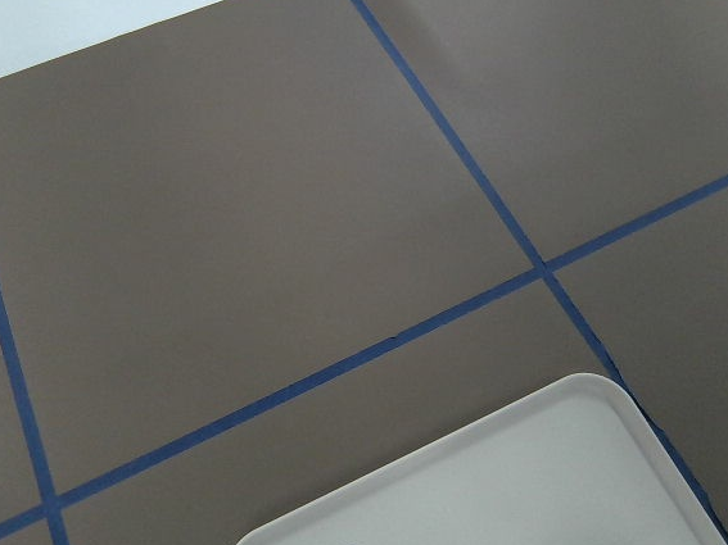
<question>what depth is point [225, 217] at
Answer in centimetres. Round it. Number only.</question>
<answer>50</answer>
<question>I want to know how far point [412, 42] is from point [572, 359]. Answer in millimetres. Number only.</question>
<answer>337</answer>
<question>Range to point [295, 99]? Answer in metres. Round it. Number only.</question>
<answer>0.55</answer>
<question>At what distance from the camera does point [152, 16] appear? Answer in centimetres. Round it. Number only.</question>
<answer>74</answer>
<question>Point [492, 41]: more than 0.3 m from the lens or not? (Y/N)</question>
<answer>Y</answer>
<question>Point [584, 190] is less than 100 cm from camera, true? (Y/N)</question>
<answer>Y</answer>
